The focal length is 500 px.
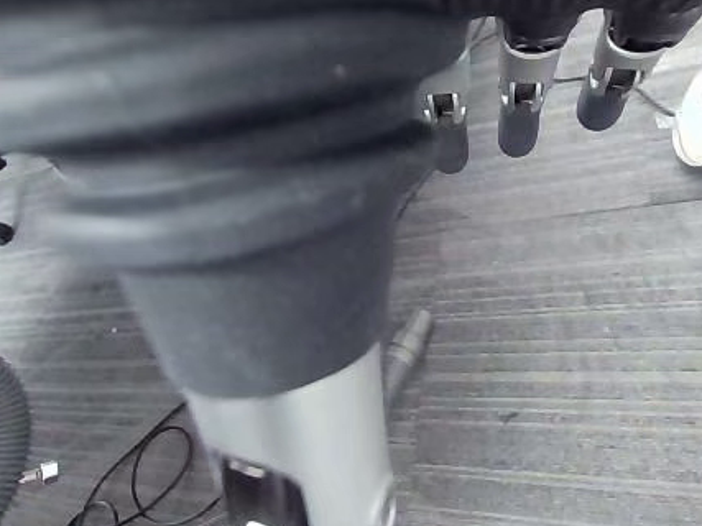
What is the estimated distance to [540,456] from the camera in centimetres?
55.0

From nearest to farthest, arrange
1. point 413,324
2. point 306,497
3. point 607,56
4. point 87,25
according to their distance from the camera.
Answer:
1. point 87,25
2. point 306,497
3. point 607,56
4. point 413,324

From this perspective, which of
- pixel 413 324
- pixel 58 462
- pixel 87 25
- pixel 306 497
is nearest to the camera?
pixel 87 25

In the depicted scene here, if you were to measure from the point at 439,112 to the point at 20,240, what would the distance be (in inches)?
54.67

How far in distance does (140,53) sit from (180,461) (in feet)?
2.716

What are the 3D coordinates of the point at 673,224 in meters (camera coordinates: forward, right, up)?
(0.584, 0.405, 0.048)

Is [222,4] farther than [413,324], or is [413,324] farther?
[413,324]

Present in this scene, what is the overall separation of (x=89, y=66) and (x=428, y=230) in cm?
72.7

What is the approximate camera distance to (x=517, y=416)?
0.580 metres

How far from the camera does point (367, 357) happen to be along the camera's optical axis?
76mm

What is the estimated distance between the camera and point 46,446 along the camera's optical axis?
92.3cm

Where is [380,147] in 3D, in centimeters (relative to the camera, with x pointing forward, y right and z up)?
(6.2, 0.4, 1.5)

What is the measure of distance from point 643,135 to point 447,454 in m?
0.507

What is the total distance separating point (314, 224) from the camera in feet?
0.195

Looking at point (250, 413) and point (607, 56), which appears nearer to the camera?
point (250, 413)

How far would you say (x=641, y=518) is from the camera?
0.482 m

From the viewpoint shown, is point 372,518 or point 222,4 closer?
point 222,4

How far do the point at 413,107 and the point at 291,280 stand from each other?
0.027 metres

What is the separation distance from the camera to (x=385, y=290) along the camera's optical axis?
75 mm

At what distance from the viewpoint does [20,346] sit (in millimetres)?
1090

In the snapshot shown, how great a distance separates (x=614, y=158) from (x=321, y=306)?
2.360ft

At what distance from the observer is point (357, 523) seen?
7.7 cm

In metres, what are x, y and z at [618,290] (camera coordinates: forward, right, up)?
(0.582, 0.330, -0.034)
